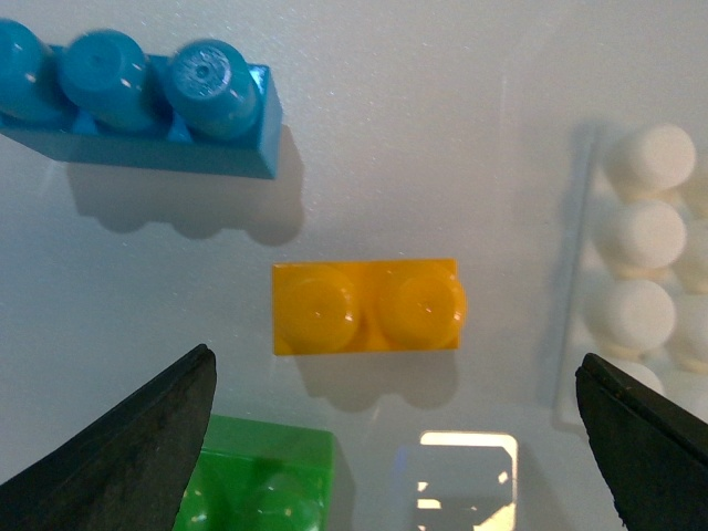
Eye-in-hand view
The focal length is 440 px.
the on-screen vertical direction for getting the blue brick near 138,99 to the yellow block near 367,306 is down
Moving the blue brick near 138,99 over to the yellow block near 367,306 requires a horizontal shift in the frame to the right.
